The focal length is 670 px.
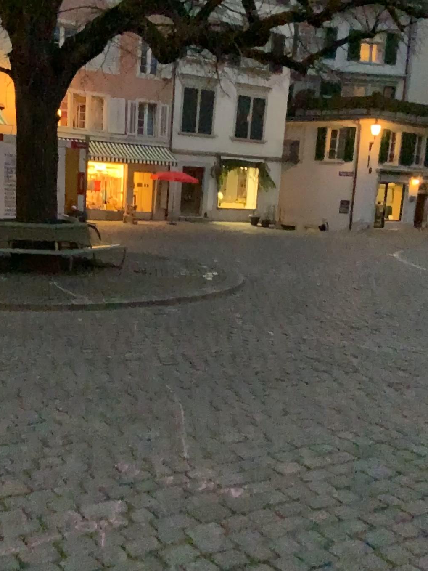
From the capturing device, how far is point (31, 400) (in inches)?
170

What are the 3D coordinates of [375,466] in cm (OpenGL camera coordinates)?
(86, -98, -360)

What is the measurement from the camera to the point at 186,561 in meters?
2.50

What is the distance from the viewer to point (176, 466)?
342cm

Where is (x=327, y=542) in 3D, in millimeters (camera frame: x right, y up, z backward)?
(466, -1053, -2733)

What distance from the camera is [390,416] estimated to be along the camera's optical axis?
447 centimetres

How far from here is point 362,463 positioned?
11.9ft

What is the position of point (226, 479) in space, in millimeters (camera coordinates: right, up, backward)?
(64, -963, -3295)

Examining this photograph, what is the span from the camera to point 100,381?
15.8ft

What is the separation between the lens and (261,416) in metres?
4.31

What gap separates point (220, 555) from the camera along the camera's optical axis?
256 cm

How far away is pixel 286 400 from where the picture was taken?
467cm
